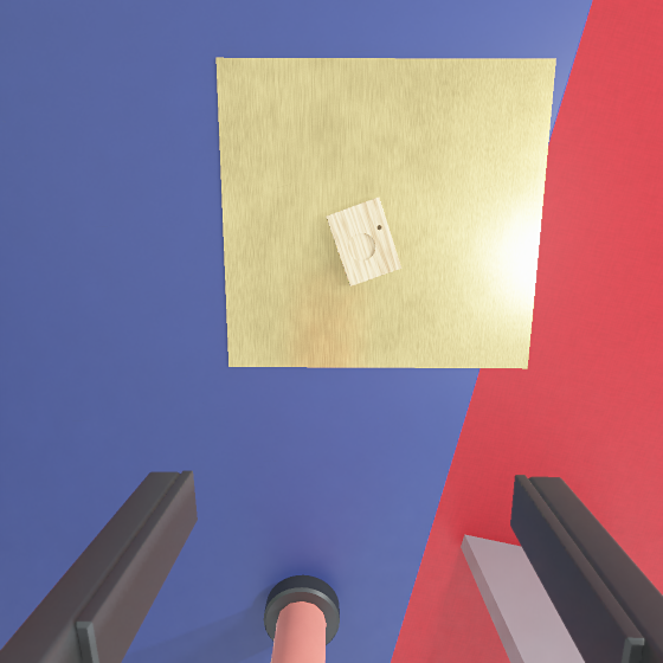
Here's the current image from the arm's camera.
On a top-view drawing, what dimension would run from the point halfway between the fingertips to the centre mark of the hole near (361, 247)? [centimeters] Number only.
6.3
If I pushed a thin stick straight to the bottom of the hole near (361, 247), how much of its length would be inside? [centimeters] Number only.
0.3
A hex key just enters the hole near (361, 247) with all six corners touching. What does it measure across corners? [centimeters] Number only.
2.7
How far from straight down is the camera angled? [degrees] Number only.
11
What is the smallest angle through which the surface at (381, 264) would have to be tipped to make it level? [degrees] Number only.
0
